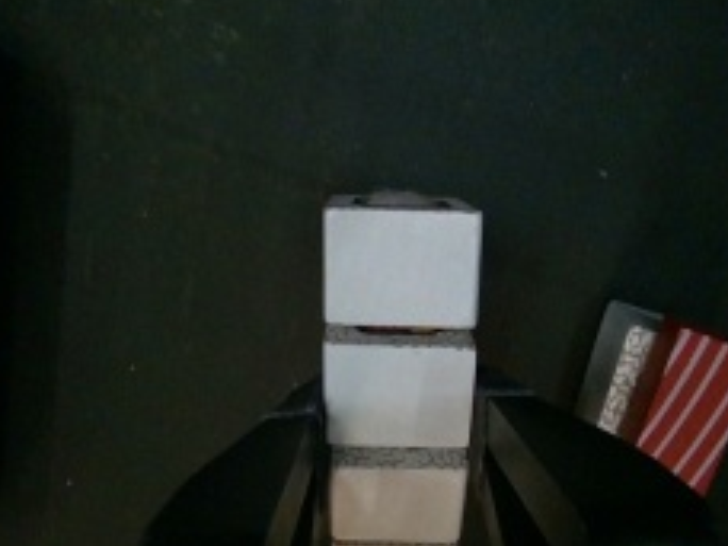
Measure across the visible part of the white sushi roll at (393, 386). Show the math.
True size ≈ 3.4 cm
Opposite edges: (324, 386), (470, 386)
Size in pixels = 470 - 324 = 146 px
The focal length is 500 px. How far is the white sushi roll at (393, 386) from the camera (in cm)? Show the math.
Depth = focal length × true size / size in pixels = 500 × 3.4 / 146 = 11.6 cm
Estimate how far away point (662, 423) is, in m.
0.147
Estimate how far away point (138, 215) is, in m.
0.182
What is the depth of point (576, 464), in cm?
8.7
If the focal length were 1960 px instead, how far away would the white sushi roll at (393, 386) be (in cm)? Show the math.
Depth = focal length × true size / size in pixels = 1960 × 3.4 / 146 = 45.6 cm
